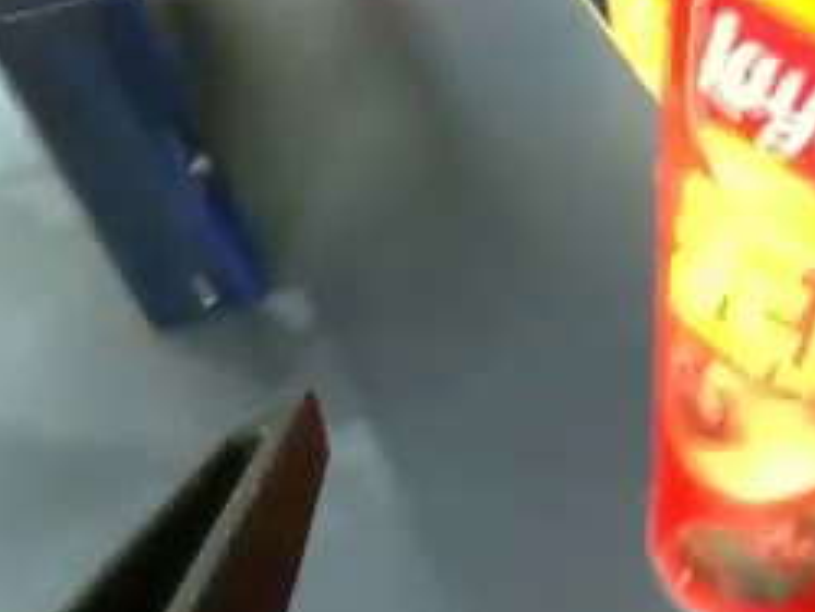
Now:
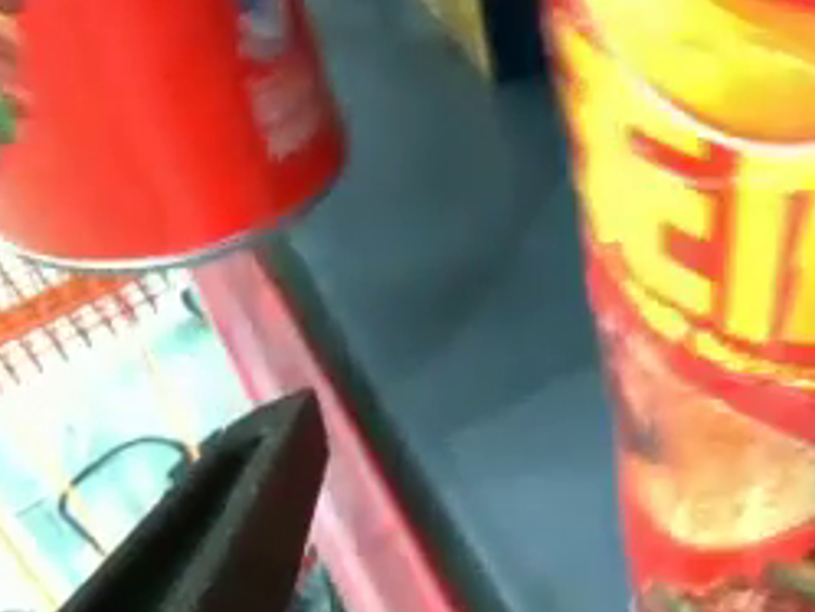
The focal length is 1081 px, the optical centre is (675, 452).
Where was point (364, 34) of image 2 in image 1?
[53, 211]
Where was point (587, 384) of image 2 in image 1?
out of view
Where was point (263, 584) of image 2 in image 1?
on the gripper
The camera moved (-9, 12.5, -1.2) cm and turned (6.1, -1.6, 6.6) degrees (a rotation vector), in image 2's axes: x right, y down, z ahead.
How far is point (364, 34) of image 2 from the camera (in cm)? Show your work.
Same point in image 1: (53, 211)
Lens distortion: small
Corrected for the turn = (53, 211) rotated by (-6.1, 1.6, -6.6) degrees = (85, 401)
Shift in y = 401 - 34 = 367 px
Pixels from centre = 401 - 452 = -51 px
Depth = (focal length * move down - pixels from centre * move ahead) / shift = (1081 * 12.5 - (-51) * (-1.2)) / 367 = (13512.5 - 61.2) / 367 = 13451.3 / 367 = 36.7 cm
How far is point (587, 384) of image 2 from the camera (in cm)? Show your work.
Same point in image 1: out of view, so can't triangulate
Depth ≈ 26.4 cm
